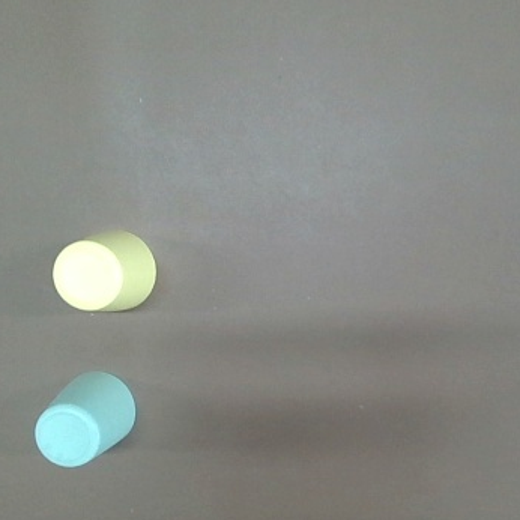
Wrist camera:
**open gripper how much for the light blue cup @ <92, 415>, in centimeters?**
6 cm

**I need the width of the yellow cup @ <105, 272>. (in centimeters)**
6 cm

